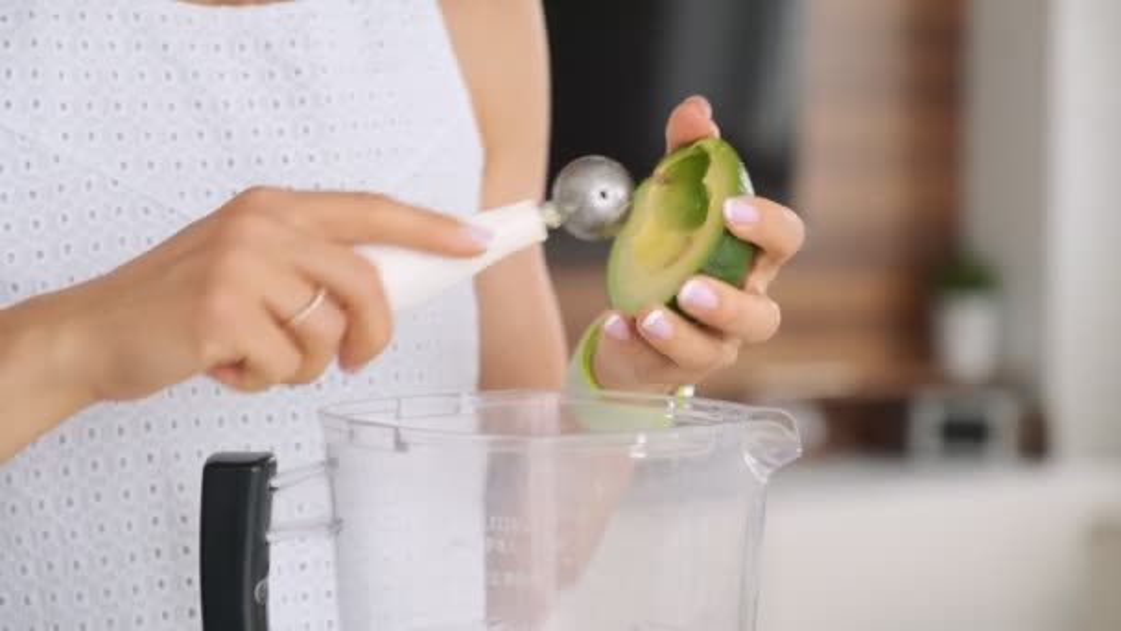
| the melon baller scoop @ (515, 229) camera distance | 107.1 centimetres |
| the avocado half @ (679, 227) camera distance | 118.4 centimetres |
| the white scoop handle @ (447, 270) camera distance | 104.3 centimetres |
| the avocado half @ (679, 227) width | 6.2 centimetres |
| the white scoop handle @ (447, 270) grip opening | 2.5 centimetres |
